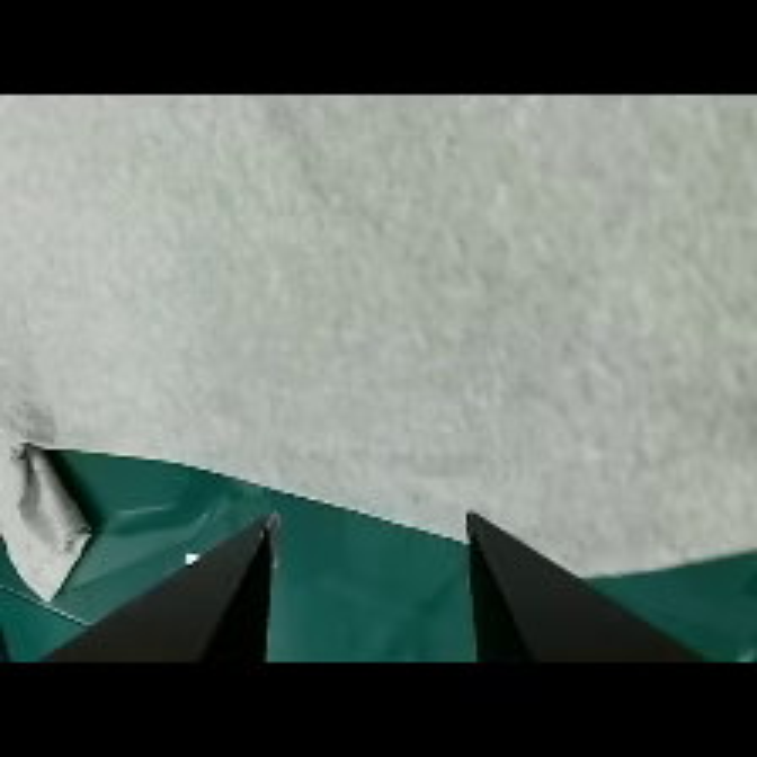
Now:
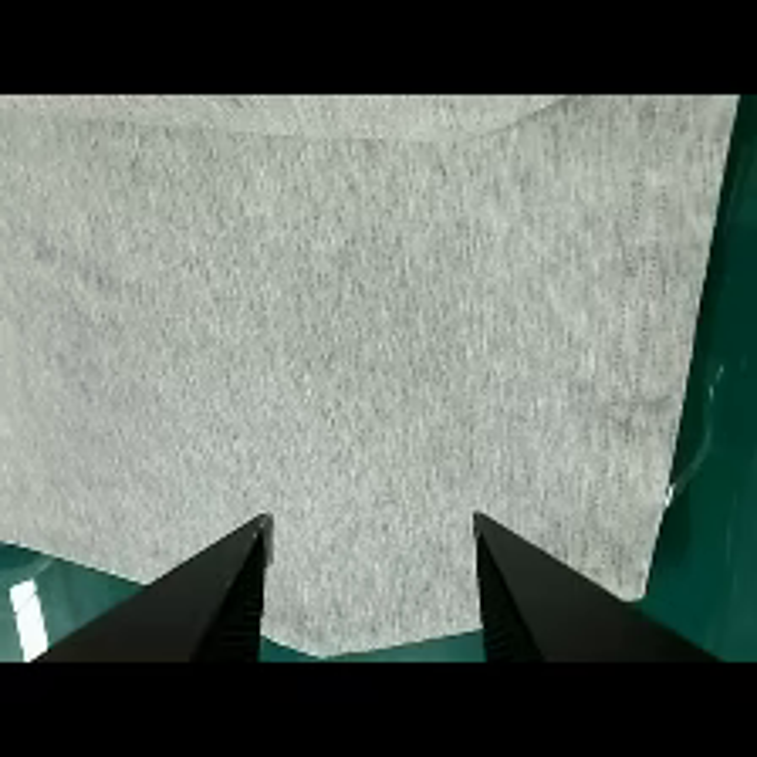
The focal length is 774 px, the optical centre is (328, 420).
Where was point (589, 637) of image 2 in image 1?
on the gripper
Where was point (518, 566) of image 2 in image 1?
on the gripper
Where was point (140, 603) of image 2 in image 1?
on the gripper
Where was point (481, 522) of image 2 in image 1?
on the gripper
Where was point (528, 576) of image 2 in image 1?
on the gripper
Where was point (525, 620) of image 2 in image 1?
on the gripper
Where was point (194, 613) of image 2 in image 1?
on the gripper
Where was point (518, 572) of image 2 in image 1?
on the gripper
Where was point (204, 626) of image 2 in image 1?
on the gripper
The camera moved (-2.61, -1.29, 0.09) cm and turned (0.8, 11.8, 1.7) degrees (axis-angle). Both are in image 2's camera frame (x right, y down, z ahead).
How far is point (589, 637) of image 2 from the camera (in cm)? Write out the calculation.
Same point in image 1: it moves with the camera, so can't triangulate
Estimated depth ≈ 10.9 cm
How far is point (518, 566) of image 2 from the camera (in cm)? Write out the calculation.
Same point in image 1: it moves with the camera, so can't triangulate
Estimated depth ≈ 13.6 cm
